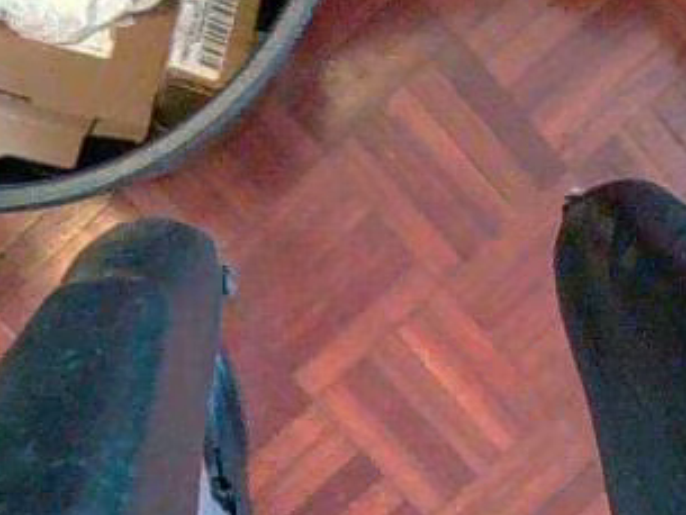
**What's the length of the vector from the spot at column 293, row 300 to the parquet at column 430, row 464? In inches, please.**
Just about 6.1 in.

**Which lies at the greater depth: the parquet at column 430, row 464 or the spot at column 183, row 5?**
The parquet at column 430, row 464 is further away.

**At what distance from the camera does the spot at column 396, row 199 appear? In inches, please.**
Estimated at 25.8 in.

